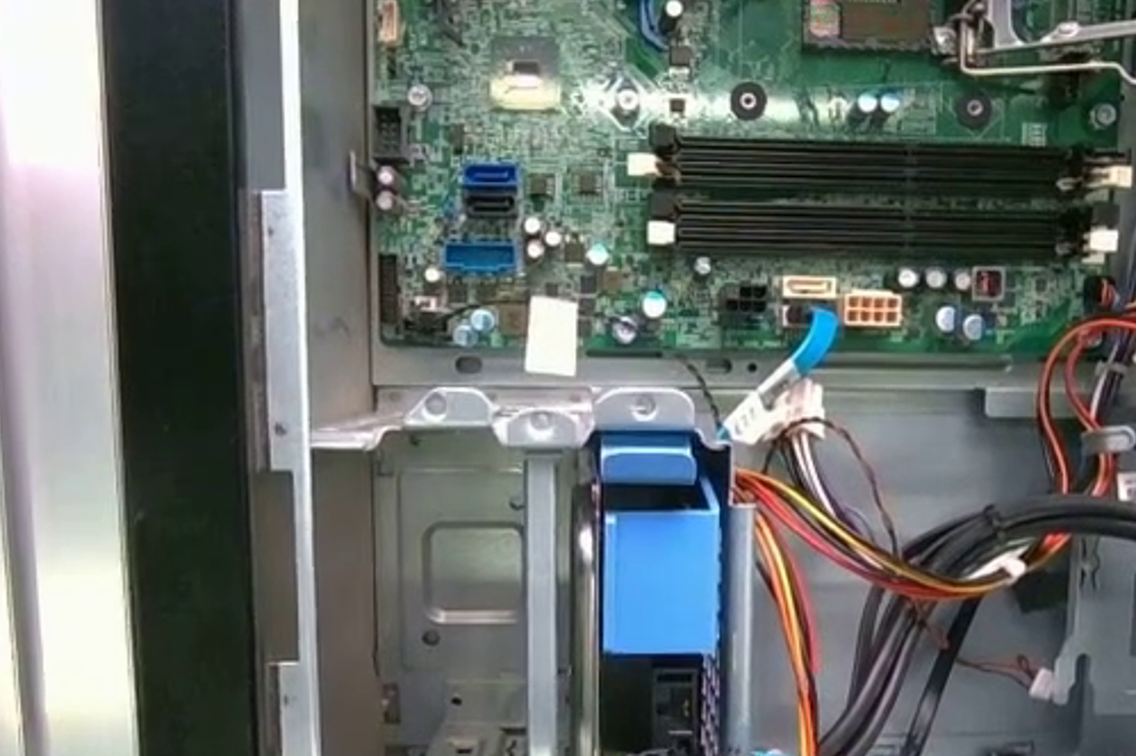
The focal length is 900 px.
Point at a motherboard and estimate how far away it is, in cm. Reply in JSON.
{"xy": [697, 126], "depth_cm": 29.8}
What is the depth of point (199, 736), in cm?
14.7
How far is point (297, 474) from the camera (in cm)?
15.1
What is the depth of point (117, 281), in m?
0.138
